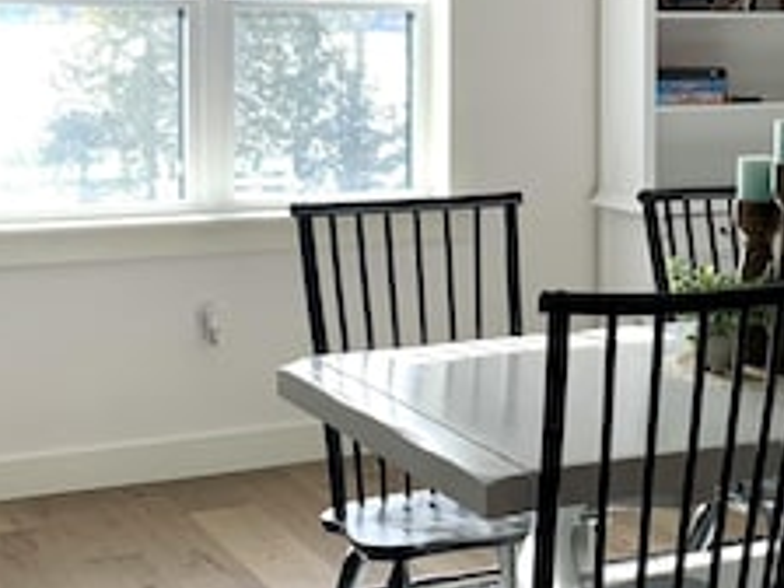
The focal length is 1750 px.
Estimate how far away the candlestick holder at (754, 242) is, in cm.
304.9
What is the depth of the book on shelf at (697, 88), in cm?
568.8
